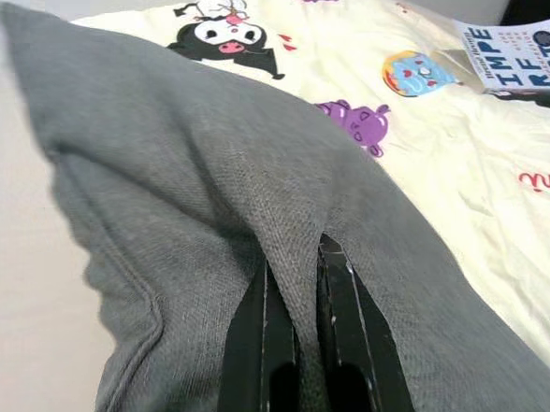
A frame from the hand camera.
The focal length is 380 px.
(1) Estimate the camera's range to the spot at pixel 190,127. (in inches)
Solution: About 5.1 inches.
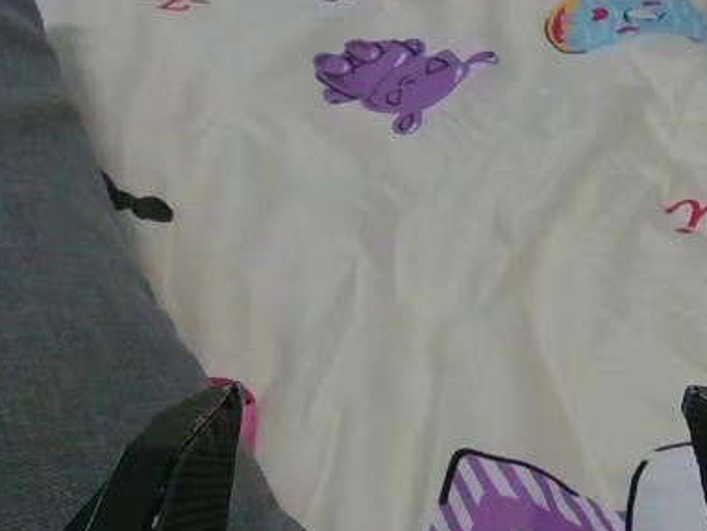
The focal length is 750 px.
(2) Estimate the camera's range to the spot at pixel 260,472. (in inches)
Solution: About 9.9 inches.
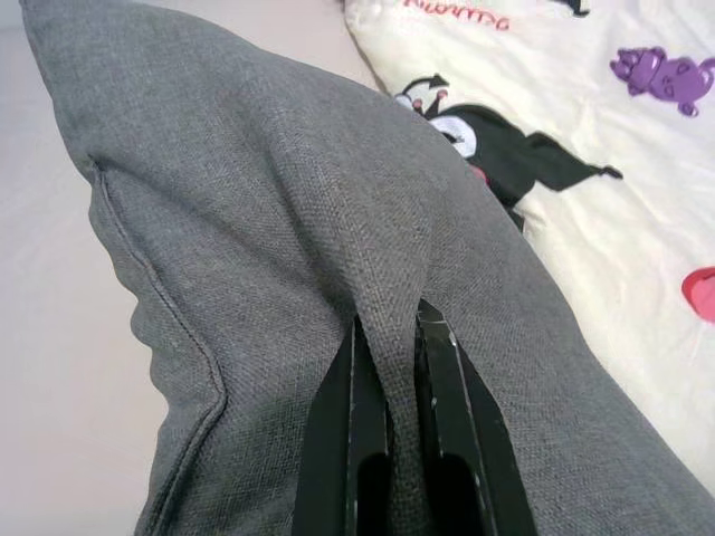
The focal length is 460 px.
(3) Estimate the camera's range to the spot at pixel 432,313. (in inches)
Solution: About 3.8 inches.
